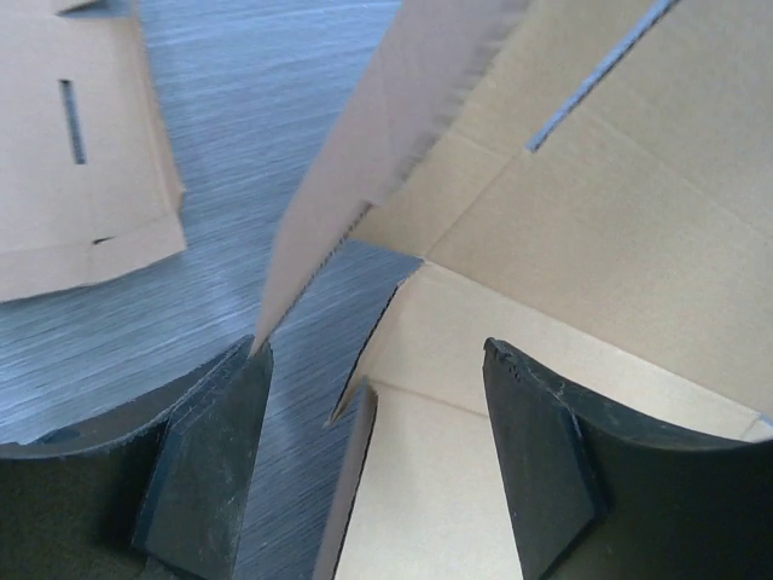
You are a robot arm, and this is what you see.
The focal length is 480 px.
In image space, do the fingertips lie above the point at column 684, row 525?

yes

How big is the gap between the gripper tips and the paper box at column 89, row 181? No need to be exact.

18 centimeters

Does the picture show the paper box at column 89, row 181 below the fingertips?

no

